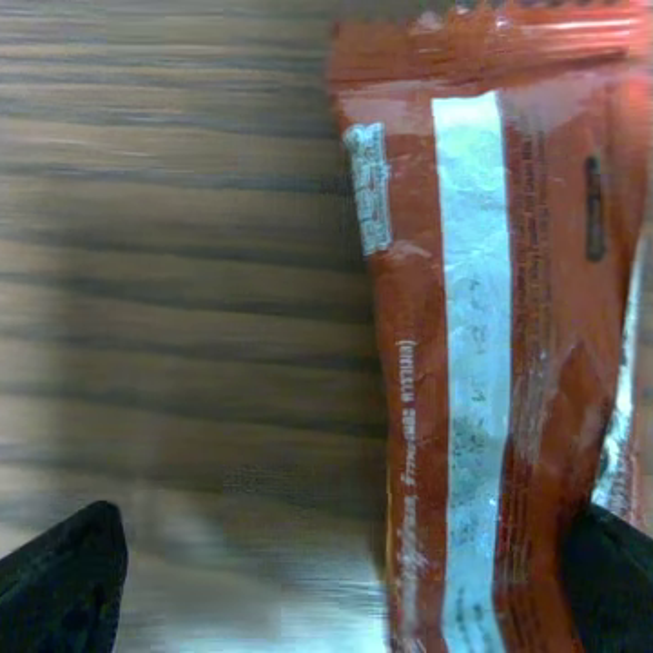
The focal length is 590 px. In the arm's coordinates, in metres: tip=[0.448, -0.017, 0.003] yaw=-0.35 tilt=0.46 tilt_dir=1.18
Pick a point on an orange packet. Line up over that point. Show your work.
Orange packet: at (503, 345)
Going straight down, the gripper lands at: (336, 515)
Gap right in the image ≈ 0.027 m
Gap up in the image ≈ 0.031 m
Image right, in the arm's axes = (cos(yaw), sin(yaw)) = (cos(-0.35), sin(-0.35)) = (0.939, -0.343)
Image up, in the arm's axes = (-sin(yaw), cos(yaw)) = (0.343, 0.939)
Move = gap right × image right + gap up × image up = 0.027 × (0.939, -0.343) + 0.031 × (0.343, 0.939) = (0.036, 0.020) m
New position = tip + move = (0.448, -0.017) + (0.036, 0.020) = (0.484, 0.003) m
Length of the move = √(0.036² + 0.020²) = 0.041 m
Lined up to begin with (within 0.02 m)? 0.041 ≥ 0.02, so no
